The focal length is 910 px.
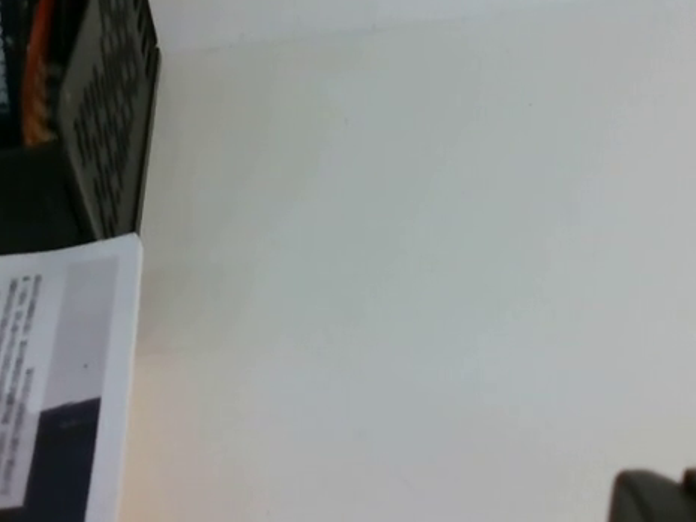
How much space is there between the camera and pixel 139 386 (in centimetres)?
35.5

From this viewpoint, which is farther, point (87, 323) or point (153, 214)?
point (153, 214)

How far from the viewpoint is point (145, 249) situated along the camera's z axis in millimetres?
424

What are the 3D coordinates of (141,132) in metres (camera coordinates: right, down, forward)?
(-0.109, -0.068, 0.478)

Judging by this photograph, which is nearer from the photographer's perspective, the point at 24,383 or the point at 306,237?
the point at 24,383

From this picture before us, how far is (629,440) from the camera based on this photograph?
0.317 metres

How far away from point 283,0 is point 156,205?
18.7 centimetres

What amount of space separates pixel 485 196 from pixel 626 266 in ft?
0.256

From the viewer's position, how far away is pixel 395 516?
299 millimetres

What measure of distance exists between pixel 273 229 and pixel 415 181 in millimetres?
76

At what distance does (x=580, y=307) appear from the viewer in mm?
371

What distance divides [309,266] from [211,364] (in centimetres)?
6.9

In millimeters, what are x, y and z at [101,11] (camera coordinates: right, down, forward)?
(-111, -113, 412)

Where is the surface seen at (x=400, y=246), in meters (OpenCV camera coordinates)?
(0.024, -0.007, 0.412)

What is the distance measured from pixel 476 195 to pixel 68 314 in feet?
0.676

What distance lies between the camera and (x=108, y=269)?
0.336 metres

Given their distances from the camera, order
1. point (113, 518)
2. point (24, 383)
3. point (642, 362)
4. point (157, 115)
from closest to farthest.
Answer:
point (113, 518) < point (24, 383) < point (642, 362) < point (157, 115)

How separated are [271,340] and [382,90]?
0.683 feet

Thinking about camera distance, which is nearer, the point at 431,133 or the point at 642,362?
the point at 642,362

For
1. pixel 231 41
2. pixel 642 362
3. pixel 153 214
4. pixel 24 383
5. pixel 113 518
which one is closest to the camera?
pixel 113 518

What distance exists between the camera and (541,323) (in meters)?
0.366

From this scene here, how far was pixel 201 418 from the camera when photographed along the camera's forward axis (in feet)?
1.112

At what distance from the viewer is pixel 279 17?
1.890 feet
